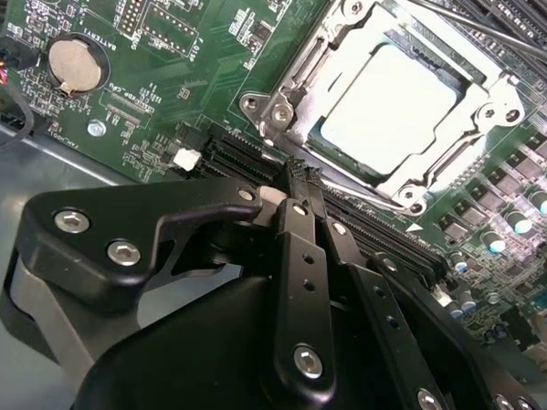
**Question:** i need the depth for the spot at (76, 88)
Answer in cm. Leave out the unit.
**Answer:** 14.3

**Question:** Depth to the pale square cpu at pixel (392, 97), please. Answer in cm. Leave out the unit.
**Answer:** 14.0

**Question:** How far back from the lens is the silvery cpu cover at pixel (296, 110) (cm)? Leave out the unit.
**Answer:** 14.5

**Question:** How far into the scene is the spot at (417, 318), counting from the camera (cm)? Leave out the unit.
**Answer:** 10.2

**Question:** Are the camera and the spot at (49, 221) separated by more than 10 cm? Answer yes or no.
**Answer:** No.

